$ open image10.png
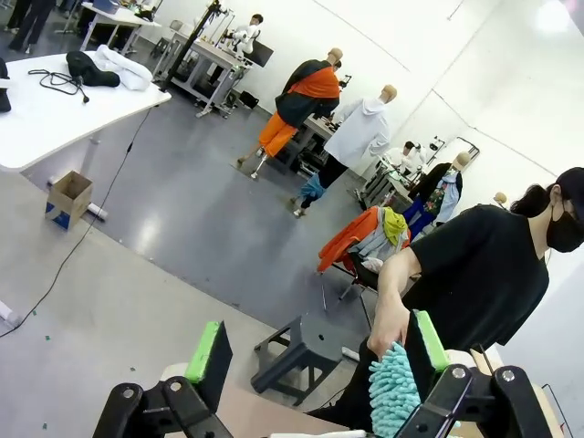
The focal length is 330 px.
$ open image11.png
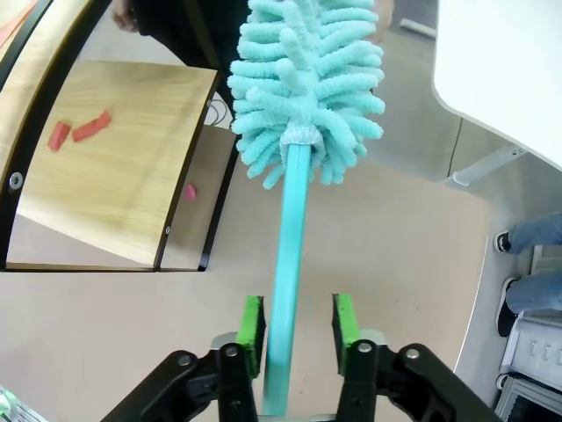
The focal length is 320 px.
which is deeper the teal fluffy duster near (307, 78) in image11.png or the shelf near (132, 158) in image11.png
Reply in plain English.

The shelf is the more distant one.

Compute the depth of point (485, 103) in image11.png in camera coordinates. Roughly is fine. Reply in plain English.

Maybe 0.4 meters.

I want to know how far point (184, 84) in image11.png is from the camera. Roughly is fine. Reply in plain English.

Depth: 0.3 meters.

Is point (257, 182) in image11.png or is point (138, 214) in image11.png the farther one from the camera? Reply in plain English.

Point (257, 182) in image11.png, I'd say.

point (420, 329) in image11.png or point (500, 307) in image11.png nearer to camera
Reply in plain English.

Point (420, 329) in image11.png is in front.

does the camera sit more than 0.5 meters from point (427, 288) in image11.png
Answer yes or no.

No

